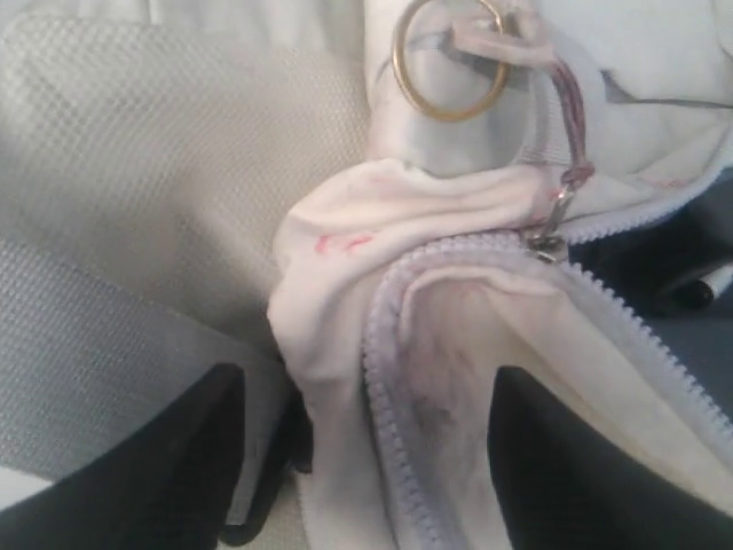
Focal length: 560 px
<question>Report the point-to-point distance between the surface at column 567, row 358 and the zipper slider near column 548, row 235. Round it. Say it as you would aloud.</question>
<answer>Three centimetres.</answer>
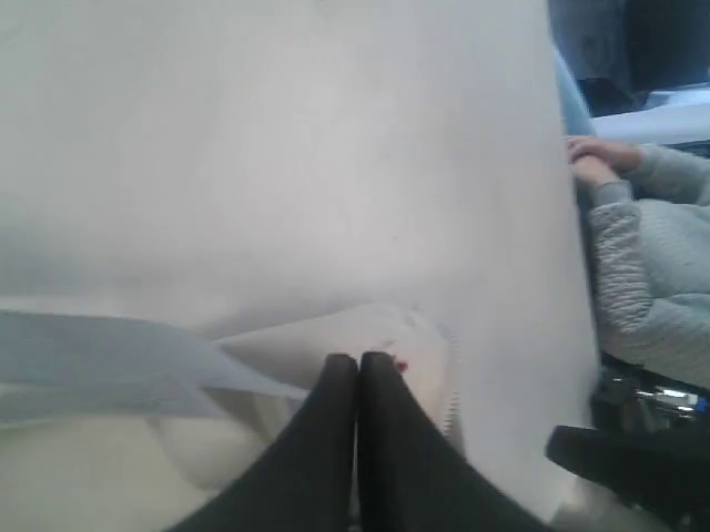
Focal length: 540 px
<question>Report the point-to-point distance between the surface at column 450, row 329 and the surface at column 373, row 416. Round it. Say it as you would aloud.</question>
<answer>Thirty-four centimetres.</answer>
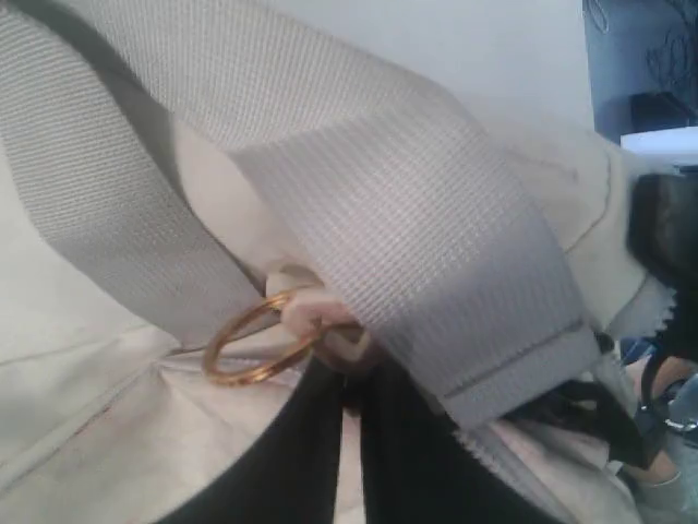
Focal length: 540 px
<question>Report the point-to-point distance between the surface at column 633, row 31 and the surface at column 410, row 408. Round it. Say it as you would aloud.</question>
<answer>Two hundred forty-nine centimetres.</answer>
